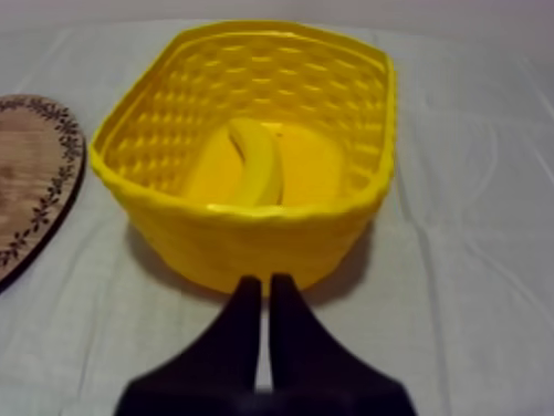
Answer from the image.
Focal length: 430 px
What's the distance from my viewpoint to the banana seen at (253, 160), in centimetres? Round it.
37 centimetres or so.

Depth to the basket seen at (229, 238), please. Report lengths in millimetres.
Roughly 216 millimetres.

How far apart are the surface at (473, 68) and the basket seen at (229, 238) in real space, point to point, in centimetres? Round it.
The distance is about 47 centimetres.

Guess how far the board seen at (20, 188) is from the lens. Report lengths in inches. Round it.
Around 14 inches.

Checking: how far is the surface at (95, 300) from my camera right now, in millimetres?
282 millimetres, roughly.

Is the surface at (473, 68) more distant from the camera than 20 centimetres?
yes

